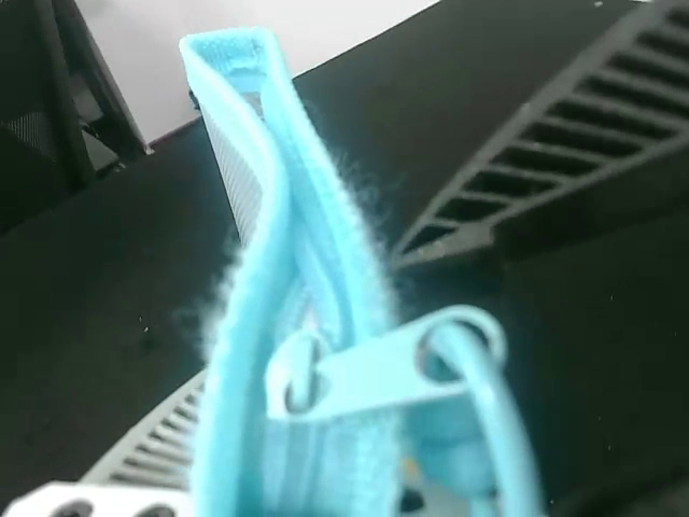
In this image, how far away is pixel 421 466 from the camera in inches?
3.09

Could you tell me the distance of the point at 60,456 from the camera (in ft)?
0.99

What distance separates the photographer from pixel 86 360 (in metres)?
0.34

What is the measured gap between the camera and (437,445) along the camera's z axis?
7.8cm

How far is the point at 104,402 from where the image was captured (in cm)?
32.2

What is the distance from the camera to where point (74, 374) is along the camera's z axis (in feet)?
1.12

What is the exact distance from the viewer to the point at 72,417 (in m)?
0.32

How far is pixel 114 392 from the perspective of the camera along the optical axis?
0.32 meters
